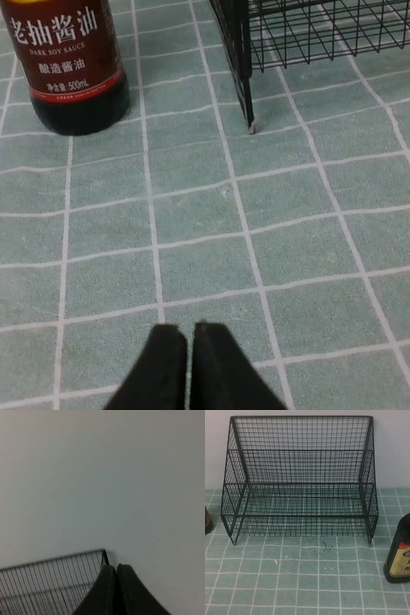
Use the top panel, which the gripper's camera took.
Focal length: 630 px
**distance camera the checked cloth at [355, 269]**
30.2 centimeters

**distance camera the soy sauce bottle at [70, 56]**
35.8 centimeters

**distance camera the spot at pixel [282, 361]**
26.7 centimeters

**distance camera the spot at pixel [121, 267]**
31.4 centimeters

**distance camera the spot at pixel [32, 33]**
34.7 centimeters

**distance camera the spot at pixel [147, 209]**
34.4 centimeters

